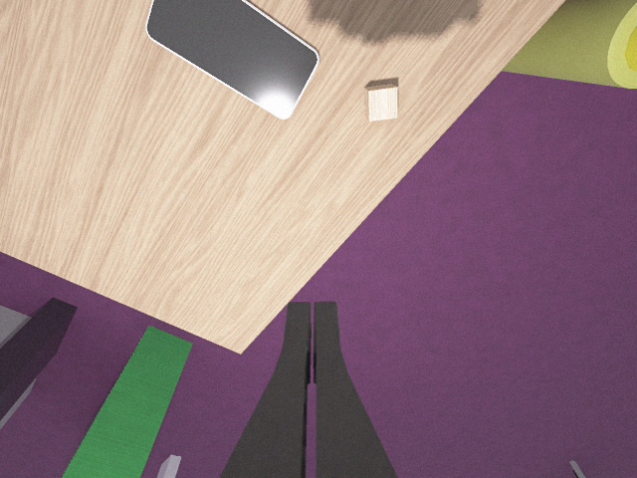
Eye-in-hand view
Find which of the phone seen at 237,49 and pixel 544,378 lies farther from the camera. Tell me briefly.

Depth comparison of the phone seen at 237,49 and pixel 544,378: the farther is pixel 544,378.

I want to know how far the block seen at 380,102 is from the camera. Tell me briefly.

The z-distance from the camera to the block seen at 380,102 is 31.6 cm.

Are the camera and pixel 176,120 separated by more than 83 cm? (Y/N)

N.

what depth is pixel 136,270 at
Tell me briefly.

The depth of pixel 136,270 is 45.5 cm.

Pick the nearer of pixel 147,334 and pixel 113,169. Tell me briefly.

Looking at pixel 147,334 and pixel 113,169, what sits nearer the lens is pixel 113,169.

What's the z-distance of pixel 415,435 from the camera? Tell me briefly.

From the viewpoint of this photo, pixel 415,435 is 209.4 cm away.

